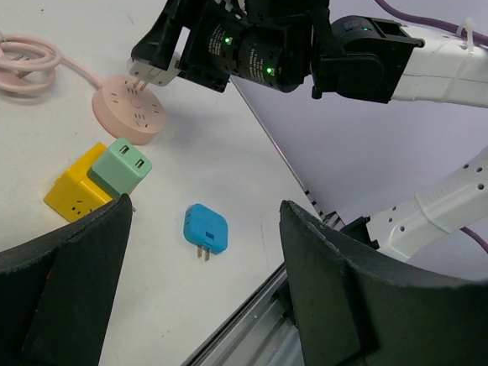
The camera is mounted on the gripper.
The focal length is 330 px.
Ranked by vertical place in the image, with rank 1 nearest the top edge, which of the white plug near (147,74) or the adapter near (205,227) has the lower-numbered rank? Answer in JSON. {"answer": "the white plug"}
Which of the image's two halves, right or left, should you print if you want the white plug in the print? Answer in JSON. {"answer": "left"}
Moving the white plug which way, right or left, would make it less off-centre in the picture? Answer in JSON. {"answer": "right"}
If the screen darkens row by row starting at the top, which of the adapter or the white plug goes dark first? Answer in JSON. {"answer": "the white plug"}
